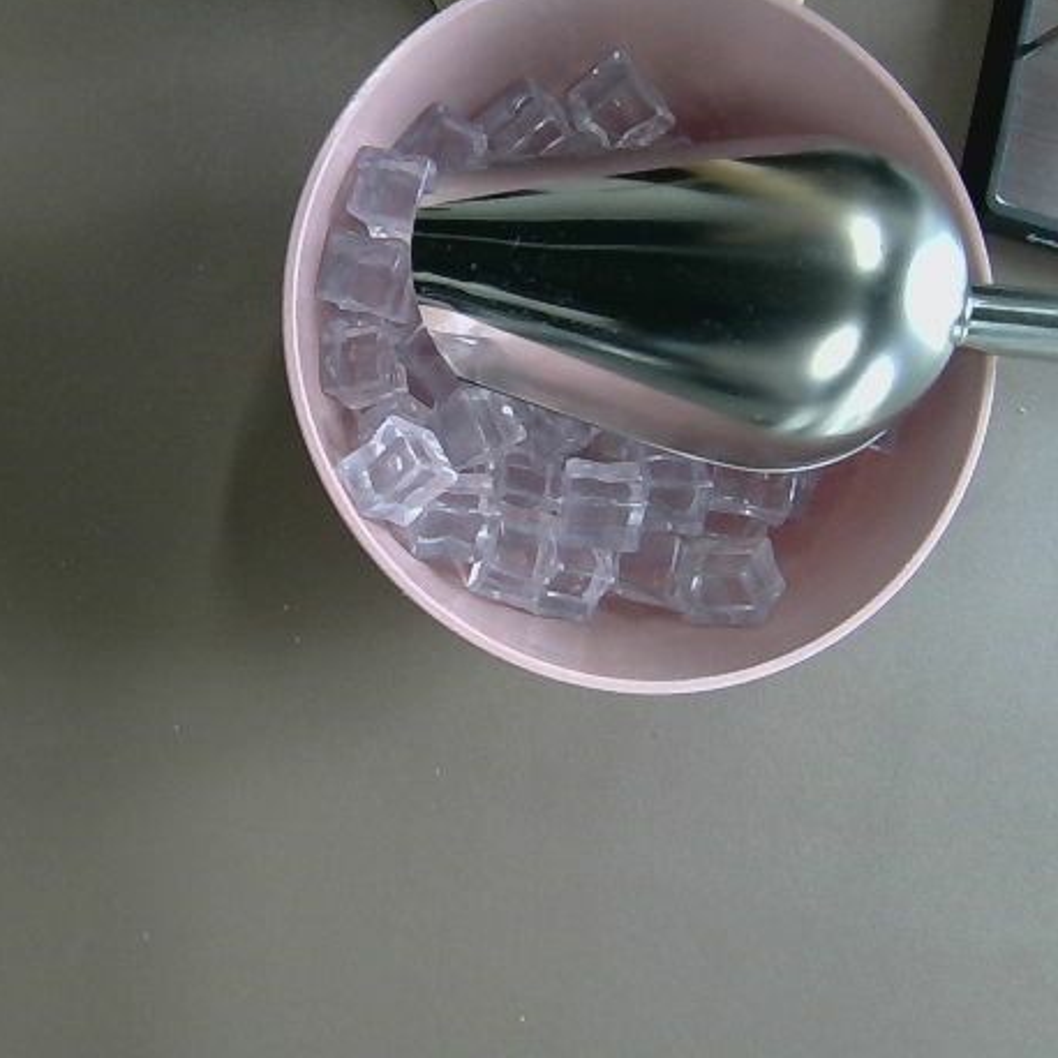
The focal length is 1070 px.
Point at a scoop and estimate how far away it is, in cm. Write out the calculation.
Pixel: (742, 308)
Edges: (769, 152), (776, 470)
Size in pixels = √((776 - 769)² + (470 - 152)²) = 318 px
Actual size ≈ 8.6 cm
Distance from the camera = focal length × actual size / size in pixels = 1070 × 8.6 / 318 = 28.9 cm
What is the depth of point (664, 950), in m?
0.379
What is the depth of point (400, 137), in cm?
31.6
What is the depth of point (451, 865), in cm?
37.0
